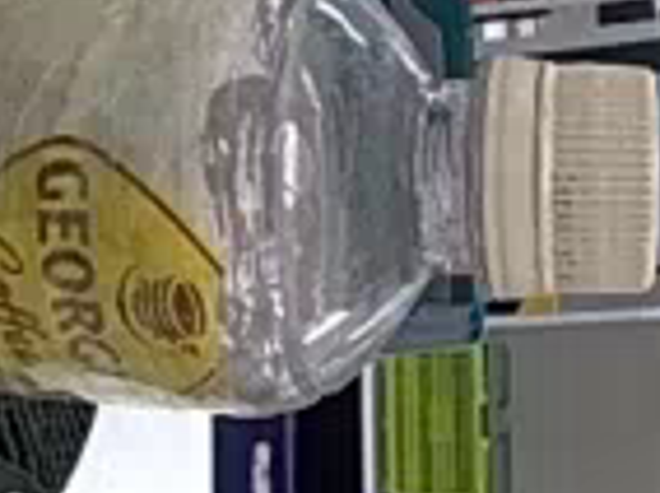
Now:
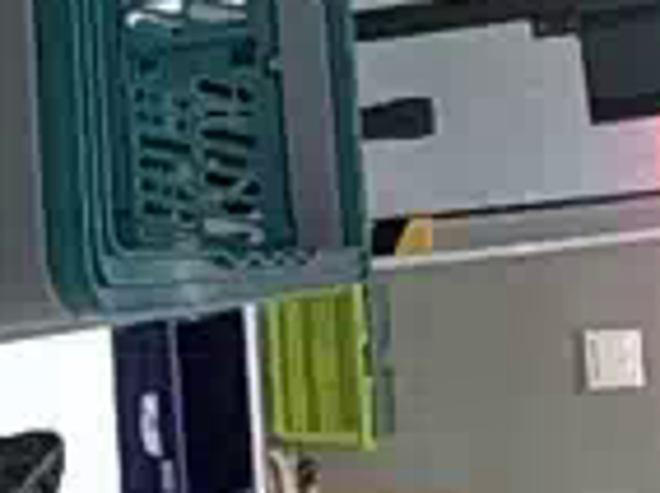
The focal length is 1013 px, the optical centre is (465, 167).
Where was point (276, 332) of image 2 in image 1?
[392, 387]
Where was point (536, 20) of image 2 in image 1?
out of view
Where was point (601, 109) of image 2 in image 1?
out of view
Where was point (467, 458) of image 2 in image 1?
out of view
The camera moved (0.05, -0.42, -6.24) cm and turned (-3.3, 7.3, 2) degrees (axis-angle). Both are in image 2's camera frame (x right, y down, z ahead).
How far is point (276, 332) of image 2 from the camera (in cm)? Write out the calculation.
Same point in image 1: (392, 387)
Lens distortion: small
Corrected for the turn = (392, 387) rotated by (3.3, -7.3, -2) degrees = (269, 334)
Parallax in x = 269 - 276 = -7 px, too small to triangulate
Depth by eye ~ 204.0 cm
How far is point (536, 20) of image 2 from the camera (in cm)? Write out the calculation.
Same point in image 1: out of view, so can't triangulate
Depth by eye ~ 153.3 cm
